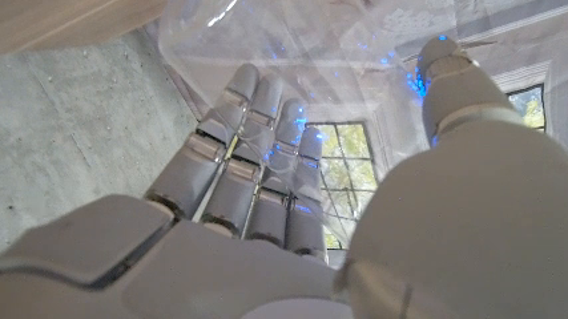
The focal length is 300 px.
From the look of it, point (492, 71) is 47 cm from the camera.
Between point (49, 140) and point (15, 219), the one closer to the camera is point (15, 219).
Of the two, point (0, 173) and point (528, 99), the farther is point (528, 99).
The image puts point (536, 67) at a depth of 46 cm.
Point (69, 92) lies at roughly 46 cm from the camera.
